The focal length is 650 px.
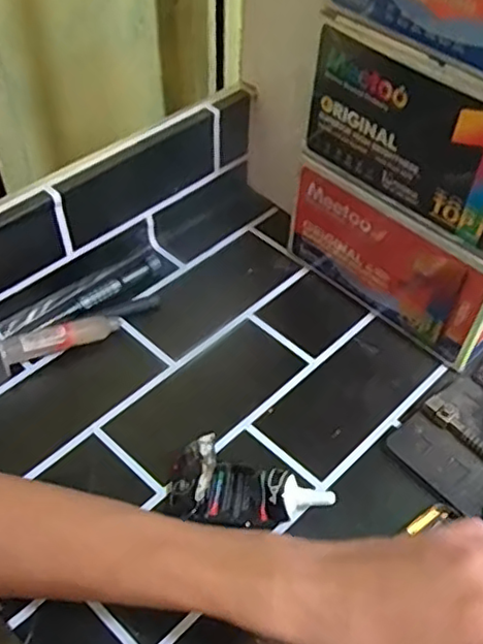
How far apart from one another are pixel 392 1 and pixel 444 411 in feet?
0.812

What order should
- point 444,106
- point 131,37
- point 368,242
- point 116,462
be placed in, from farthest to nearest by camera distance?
point 131,37 > point 368,242 > point 116,462 > point 444,106

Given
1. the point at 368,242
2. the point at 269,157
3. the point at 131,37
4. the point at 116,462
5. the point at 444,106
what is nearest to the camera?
the point at 444,106

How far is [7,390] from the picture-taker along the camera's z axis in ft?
1.496

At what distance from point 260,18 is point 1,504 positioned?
403 millimetres

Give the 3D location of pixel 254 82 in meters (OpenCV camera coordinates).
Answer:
(0.011, -0.192, 0.551)

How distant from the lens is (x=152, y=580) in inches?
11.34

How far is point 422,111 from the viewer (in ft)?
1.302

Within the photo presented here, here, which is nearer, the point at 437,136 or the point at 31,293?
the point at 437,136

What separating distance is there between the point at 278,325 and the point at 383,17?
216 mm

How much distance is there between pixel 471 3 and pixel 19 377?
0.359 metres

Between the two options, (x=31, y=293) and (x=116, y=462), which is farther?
(x=31, y=293)

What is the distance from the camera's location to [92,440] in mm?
431

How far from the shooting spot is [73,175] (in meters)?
0.470

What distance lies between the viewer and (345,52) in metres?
0.419

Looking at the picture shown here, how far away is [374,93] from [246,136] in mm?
183

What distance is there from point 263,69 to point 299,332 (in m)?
0.216

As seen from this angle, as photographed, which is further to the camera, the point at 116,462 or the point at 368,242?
the point at 368,242

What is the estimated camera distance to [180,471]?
40.6cm

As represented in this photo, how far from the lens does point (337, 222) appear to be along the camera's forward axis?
0.496 m

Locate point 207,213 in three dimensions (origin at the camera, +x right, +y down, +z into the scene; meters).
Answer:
(-0.030, -0.094, 0.585)

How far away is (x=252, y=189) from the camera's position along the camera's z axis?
0.611 m

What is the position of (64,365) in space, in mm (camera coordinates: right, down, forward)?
(-129, 33, 474)
